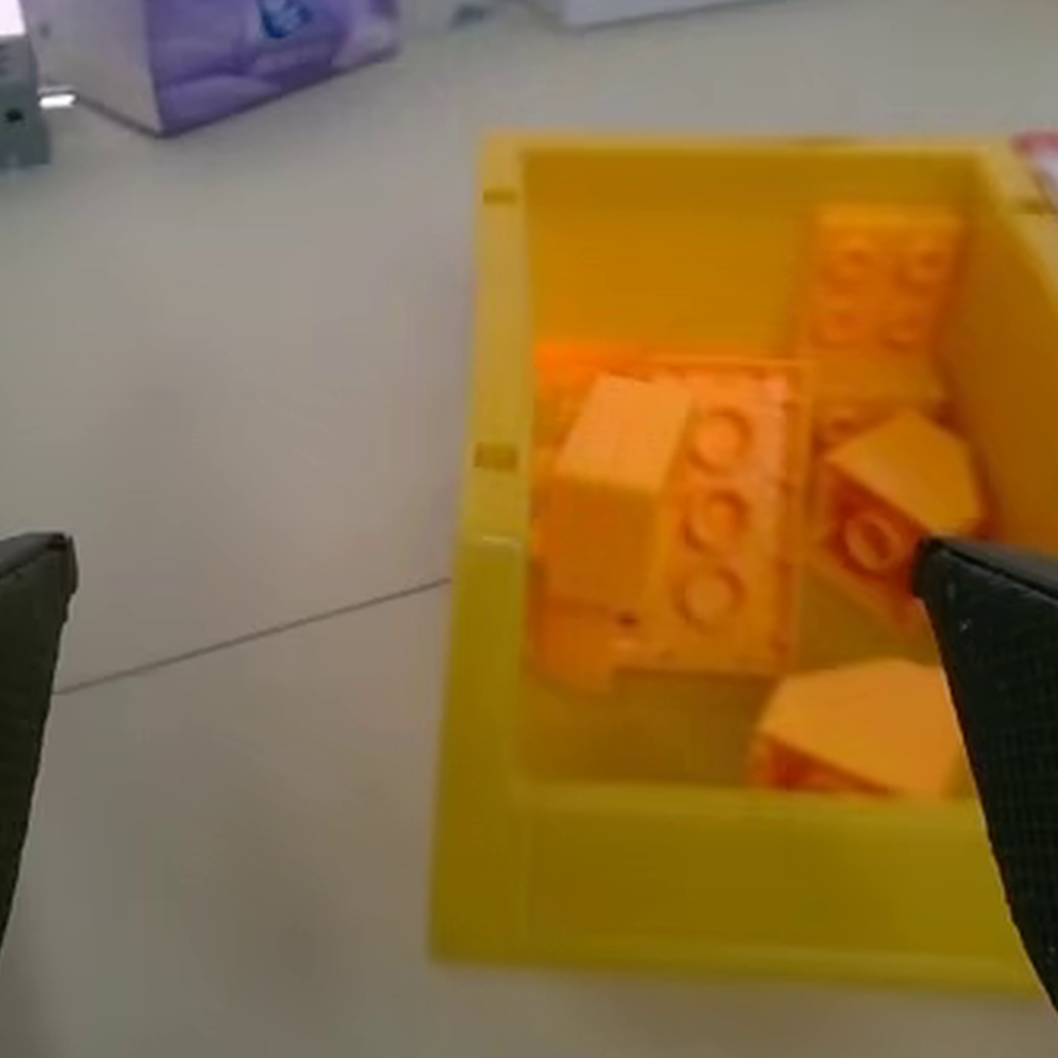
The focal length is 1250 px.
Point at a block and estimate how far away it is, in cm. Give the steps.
Pixel: (898, 484)
Opposite edges: (840, 585), (944, 427)
Span in the image = √((944 − 840)² + (585 − 427)²) = 189 px
Physical span ≈ 3.9 cm
Distance from the camera = focal length × physical span / span in the image = 1250 × 3.9 / 189 = 25.8 cm
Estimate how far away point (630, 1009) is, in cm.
19.9
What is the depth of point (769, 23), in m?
0.51
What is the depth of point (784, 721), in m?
0.21
